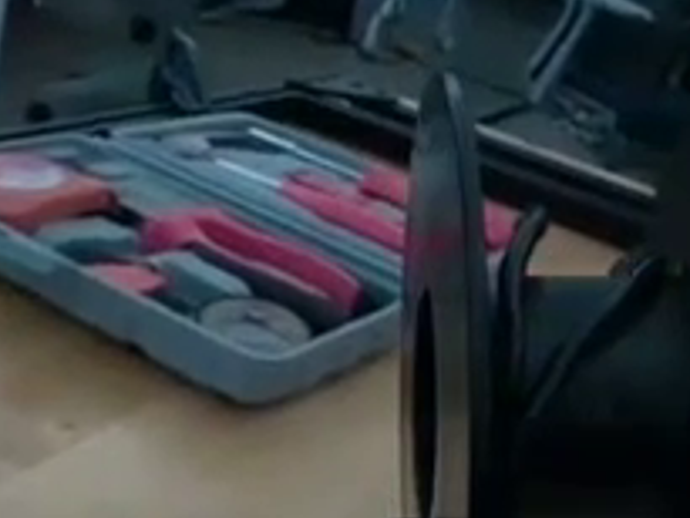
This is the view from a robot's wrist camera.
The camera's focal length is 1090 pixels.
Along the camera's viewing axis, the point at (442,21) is 446.9 cm out.
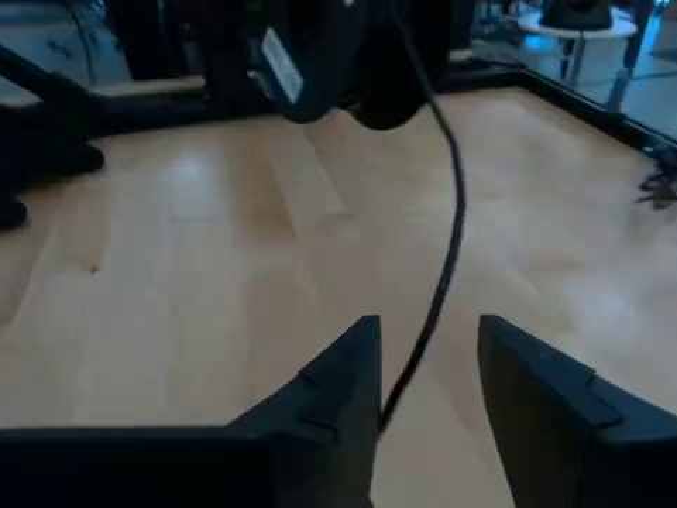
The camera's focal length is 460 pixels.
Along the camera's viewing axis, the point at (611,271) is 28.2 cm out.
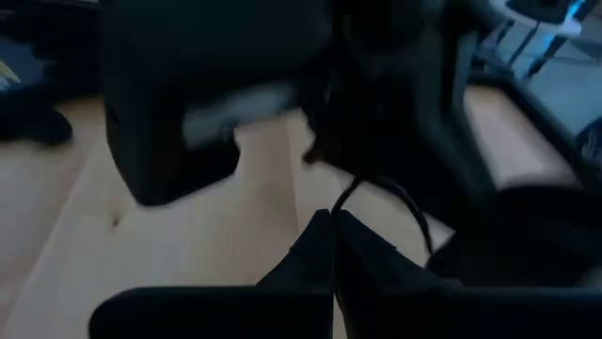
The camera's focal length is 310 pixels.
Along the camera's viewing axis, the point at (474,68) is 45.6 cm out.
